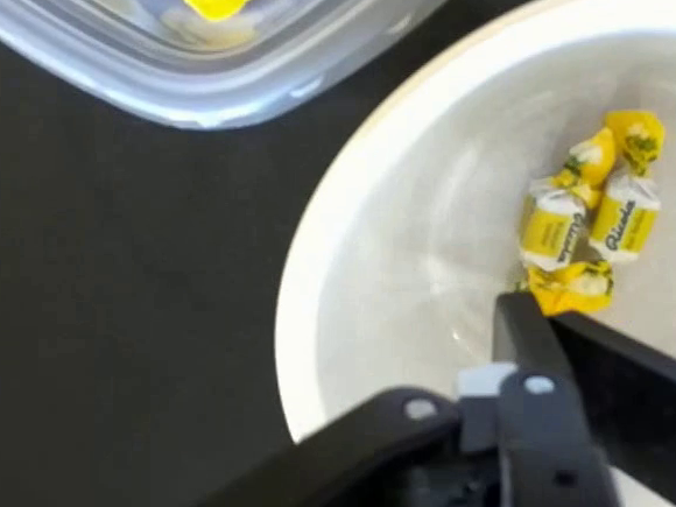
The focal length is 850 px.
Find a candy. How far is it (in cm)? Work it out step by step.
Location: (628, 202)
Endpoints: (611, 261), (639, 176)
Size in the image = √((639 − 611)² + (261 − 176)²) = 89 px
Physical size ≈ 2.3 cm
Distance from the camera = focal length × physical size ÷ size in the image = 850 × 2.3 ÷ 89 = 22.0 cm
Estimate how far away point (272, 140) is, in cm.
24.5
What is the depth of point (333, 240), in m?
0.180
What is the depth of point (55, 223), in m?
0.256
